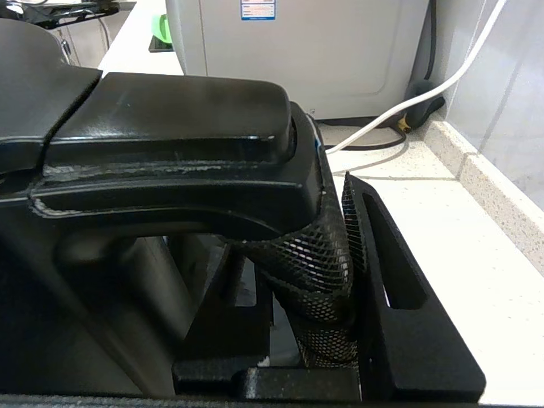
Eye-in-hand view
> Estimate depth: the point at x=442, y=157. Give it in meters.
Around 0.538 m.
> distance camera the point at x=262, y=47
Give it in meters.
Around 0.494 m.
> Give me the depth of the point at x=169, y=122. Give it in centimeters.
Around 6.7 cm.
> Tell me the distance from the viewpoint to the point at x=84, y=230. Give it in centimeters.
Around 6.9 cm.
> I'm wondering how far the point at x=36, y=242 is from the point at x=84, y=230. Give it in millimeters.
Around 9 mm.
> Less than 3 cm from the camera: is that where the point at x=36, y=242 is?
No.
